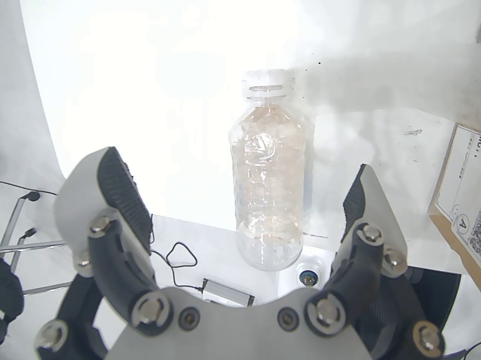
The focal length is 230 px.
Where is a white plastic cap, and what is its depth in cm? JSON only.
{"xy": [257, 89], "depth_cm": 18.1}
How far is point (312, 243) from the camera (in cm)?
26.9
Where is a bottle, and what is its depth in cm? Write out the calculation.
Pixel: (268, 139)
Opposite edges: (233, 173), (304, 168)
Apparent size = sqrt((304 - 233)^2 + (173 - 168)^2) = 71 px
True size ≈ 6.3 cm
Distance from the camera = focal length * true size / apparent size = 230 * 6.3 / 71 = 20.4 cm
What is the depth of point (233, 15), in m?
0.201
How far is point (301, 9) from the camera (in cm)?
18.7
